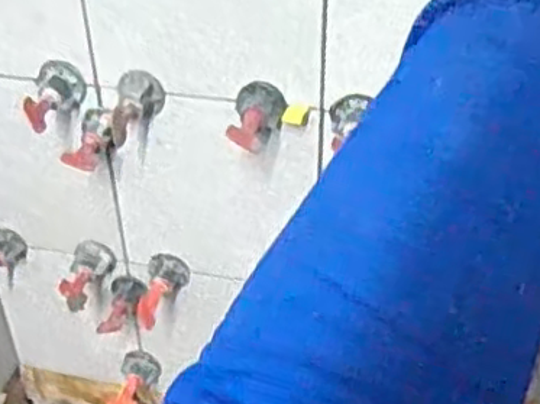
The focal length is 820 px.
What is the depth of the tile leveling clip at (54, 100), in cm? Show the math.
Edge pixels: (71, 63), (36, 132)
True span ≈ 5.0 cm
Apparent span = √((71 − 36)² + (132 − 63)²) = 77 px
Depth = focal length × true span / apparent span = 820 × 5.0 / 77 = 53.2 cm
